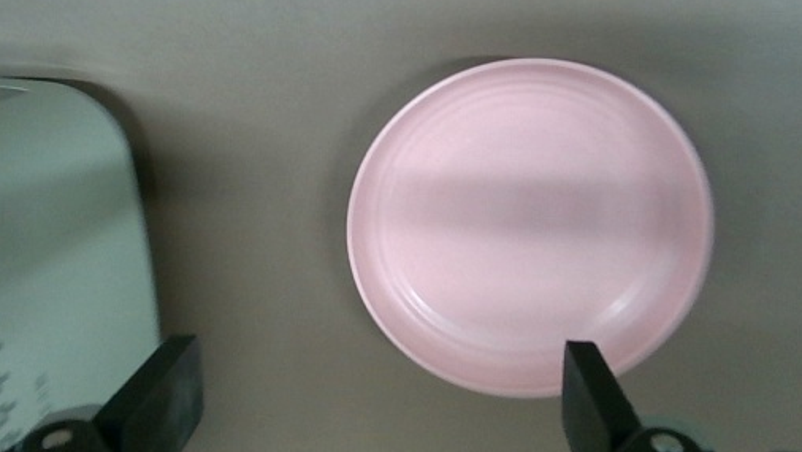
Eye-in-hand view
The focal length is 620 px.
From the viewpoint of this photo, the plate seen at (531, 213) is 36 cm away.
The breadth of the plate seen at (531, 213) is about 21 cm.
